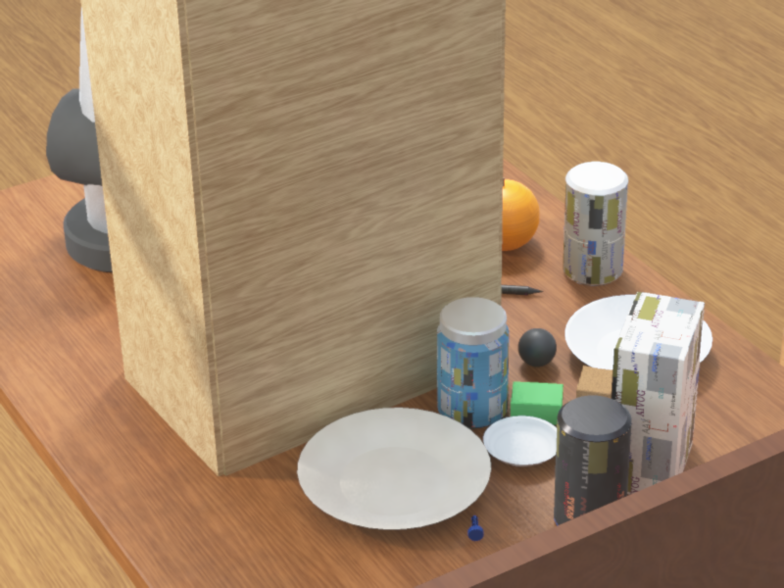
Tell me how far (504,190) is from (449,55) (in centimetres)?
39.4

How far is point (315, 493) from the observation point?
180.5cm

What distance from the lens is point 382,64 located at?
1.73m

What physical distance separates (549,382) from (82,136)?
0.57 m

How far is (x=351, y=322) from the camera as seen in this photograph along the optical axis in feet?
6.09

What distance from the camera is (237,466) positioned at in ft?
6.10

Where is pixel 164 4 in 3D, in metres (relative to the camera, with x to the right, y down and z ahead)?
(-0.188, -0.239, 1.605)

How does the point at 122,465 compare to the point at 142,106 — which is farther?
the point at 122,465

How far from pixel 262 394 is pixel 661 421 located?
374mm

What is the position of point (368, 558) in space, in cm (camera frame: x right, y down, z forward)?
(-2.1, 23.8, 175.5)

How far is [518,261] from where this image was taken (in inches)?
85.16

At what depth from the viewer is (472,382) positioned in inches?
73.75

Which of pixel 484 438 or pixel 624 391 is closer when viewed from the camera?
pixel 624 391

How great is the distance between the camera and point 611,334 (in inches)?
80.08

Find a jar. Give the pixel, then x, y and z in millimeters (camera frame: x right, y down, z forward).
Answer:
(472,362), at (77, 65, 1860)

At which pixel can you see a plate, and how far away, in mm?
(394,468), 1855 mm

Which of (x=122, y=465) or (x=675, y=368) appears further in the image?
(x=122, y=465)

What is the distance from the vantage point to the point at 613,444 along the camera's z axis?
5.598 feet

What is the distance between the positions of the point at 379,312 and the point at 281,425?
5.68 inches
